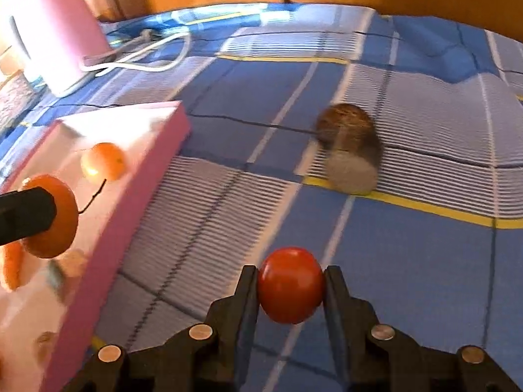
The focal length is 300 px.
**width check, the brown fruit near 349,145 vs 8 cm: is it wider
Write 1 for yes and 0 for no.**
0

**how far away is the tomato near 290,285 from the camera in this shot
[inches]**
around 4.2 in

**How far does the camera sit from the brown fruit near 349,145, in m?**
around 0.168 m

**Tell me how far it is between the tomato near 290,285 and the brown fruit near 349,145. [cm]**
around 9.2 cm

